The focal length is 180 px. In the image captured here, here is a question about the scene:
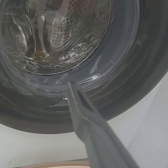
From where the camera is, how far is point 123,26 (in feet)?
1.410

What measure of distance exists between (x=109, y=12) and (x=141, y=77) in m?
0.172

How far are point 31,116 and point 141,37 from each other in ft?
1.020

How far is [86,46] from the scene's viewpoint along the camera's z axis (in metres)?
0.462

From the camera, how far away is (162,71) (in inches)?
18.50

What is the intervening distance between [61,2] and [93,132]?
1.170ft

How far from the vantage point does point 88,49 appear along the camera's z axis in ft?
1.543

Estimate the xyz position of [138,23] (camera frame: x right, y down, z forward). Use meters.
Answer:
(0.113, -0.130, 0.413)

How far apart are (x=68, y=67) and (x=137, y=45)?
16.6 centimetres

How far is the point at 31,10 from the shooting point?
355 mm

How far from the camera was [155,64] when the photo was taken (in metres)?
0.460

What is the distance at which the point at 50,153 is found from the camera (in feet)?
1.936

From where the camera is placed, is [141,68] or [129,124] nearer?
[141,68]

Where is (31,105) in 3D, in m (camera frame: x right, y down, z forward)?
(-0.125, 0.052, 0.419)

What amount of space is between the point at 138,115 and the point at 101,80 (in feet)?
0.756

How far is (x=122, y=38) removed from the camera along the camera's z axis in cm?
44.4

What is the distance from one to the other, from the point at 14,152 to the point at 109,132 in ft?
1.764

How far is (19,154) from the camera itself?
21.23 inches

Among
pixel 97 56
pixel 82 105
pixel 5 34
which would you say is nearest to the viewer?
pixel 82 105

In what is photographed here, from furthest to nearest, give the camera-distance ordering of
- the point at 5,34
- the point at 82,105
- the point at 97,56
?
the point at 97,56, the point at 5,34, the point at 82,105

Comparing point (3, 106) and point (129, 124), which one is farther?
point (129, 124)

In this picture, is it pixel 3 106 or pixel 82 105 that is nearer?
pixel 82 105

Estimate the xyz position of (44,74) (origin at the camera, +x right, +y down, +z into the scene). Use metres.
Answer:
(-0.101, -0.024, 0.451)
